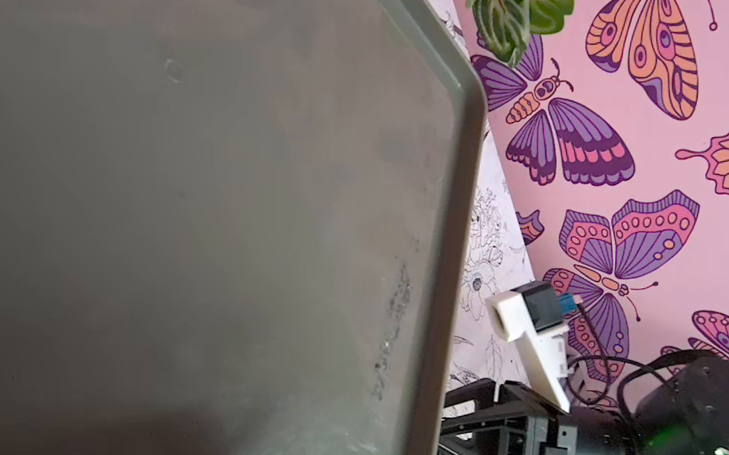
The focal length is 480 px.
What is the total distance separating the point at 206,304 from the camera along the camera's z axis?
0.343 feet

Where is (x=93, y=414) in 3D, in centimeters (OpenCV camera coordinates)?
(-4.9, 3.2, 8.3)

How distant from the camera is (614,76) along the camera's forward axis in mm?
675

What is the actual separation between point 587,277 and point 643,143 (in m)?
0.20

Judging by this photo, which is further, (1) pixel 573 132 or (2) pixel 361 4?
(1) pixel 573 132

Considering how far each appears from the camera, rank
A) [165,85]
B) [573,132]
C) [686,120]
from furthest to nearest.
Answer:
[573,132] > [686,120] > [165,85]

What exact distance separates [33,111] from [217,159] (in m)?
0.04

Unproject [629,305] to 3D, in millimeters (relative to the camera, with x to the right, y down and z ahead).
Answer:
(387, 109, 724)

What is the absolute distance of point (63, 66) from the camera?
3.65 inches

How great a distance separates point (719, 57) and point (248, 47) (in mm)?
674

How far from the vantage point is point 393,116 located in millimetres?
174

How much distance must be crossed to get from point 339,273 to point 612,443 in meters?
0.27

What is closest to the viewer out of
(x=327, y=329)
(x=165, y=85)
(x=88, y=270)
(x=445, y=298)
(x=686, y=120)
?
(x=88, y=270)

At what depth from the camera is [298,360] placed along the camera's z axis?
12.2 cm

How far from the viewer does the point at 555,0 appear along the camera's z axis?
0.27 meters

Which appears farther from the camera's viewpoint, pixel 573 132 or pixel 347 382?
pixel 573 132

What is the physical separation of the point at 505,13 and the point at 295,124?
0.695 ft

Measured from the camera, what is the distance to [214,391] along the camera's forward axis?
0.10 metres

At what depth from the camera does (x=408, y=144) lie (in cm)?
17.7

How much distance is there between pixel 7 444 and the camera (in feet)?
0.24

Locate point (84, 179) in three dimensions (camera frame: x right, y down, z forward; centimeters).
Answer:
(-5.5, -0.9, 9.1)

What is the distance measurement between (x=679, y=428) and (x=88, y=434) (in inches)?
13.36

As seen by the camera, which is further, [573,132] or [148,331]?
[573,132]
